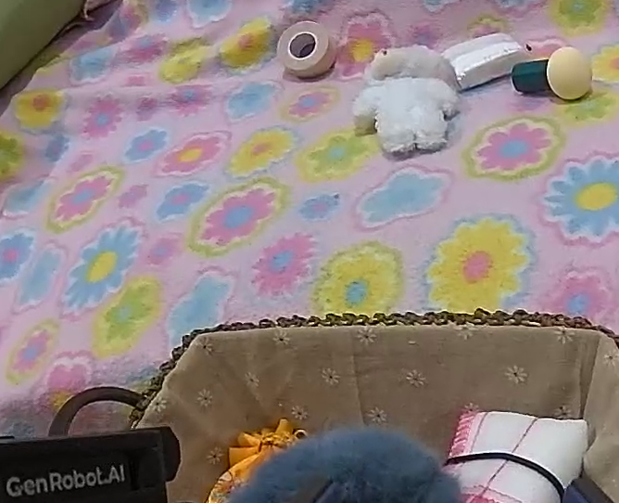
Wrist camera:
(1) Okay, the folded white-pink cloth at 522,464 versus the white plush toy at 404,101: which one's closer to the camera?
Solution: The folded white-pink cloth
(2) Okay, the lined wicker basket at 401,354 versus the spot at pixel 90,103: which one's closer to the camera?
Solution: The lined wicker basket at 401,354
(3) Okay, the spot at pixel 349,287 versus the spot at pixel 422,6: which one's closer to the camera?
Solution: The spot at pixel 349,287
